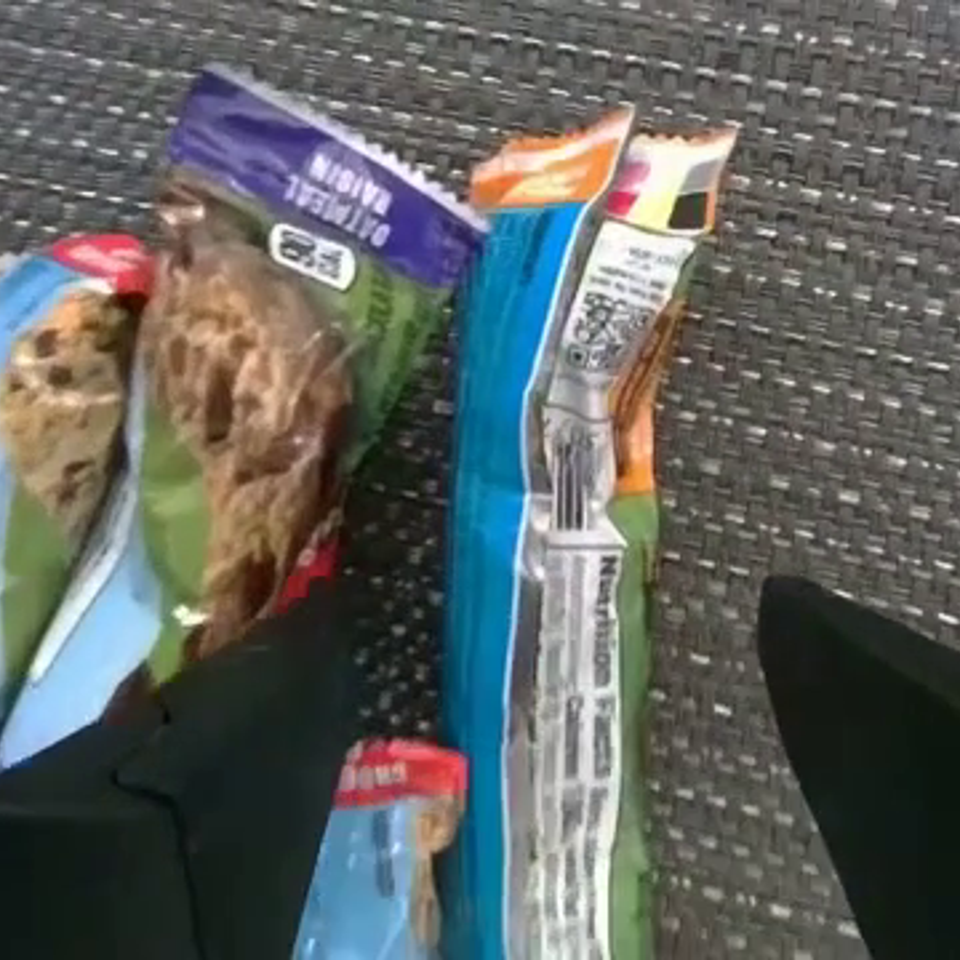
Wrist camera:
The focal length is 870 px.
In the gripper's own coordinates, how far up or down is the blue-and-orange bar at x=556, y=588 from its approach axis? Roughly is fine.
Up: 3 millimeters
